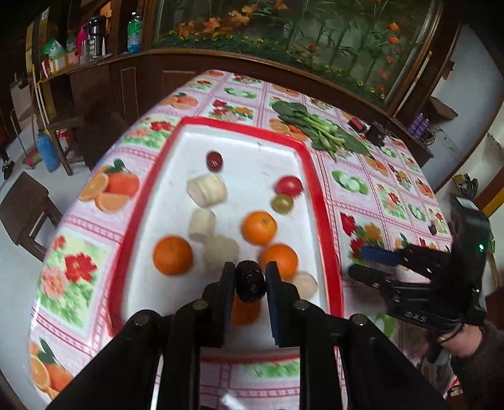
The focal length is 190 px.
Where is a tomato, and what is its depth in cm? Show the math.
Position in the image: (289, 185)
Edges: (286, 195), (292, 175)
Size in the image = √((292 - 286)² + (195 - 175)²) = 21 px
Physical size ≈ 2.6 cm
Depth = focal length · physical size / size in the image = 190 · 2.6 / 21 = 23.5 cm
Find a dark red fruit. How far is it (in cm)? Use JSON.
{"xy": [215, 161], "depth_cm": 23.4}
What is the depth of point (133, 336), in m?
0.05
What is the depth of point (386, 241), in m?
0.26
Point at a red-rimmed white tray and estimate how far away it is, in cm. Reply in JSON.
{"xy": [315, 189], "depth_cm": 24.4}
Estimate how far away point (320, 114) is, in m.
0.47
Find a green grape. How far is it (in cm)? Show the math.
Position in the image: (282, 203)
Edges: (272, 199), (292, 209)
Size in the image = √((292 - 272)² + (209 - 199)²) = 22 px
Physical size ≈ 2.6 cm
Depth = focal length · physical size / size in the image = 190 · 2.6 / 22 = 22.5 cm
